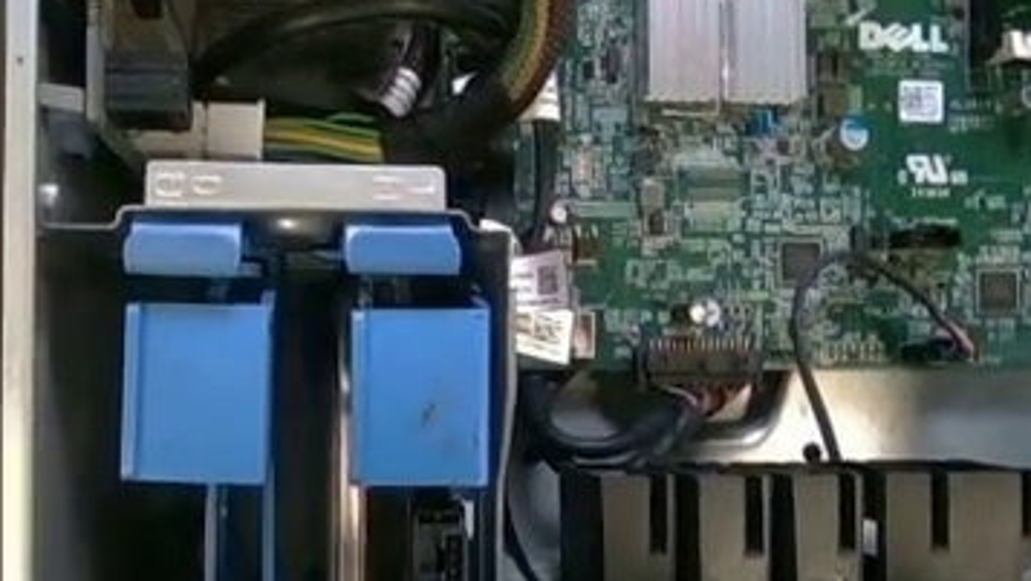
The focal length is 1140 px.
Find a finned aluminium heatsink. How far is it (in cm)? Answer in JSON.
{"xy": [723, 10], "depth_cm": 30.5}
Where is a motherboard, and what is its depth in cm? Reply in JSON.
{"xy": [971, 65], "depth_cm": 32.0}
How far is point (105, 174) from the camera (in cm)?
19.0
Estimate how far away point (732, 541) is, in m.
0.236
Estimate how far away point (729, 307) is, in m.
0.315
